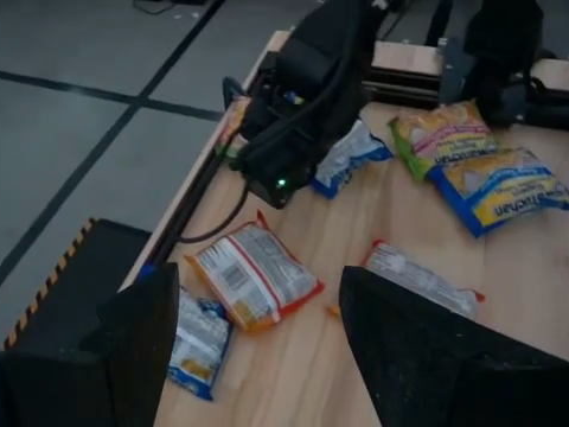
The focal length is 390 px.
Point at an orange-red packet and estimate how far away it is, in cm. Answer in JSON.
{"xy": [256, 276], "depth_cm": 44.6}
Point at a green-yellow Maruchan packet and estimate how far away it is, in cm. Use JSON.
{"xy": [443, 135], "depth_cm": 55.5}
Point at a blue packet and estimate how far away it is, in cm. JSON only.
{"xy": [359, 148], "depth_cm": 55.3}
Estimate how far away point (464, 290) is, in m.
0.440
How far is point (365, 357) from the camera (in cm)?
9.1
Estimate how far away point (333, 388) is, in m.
0.410
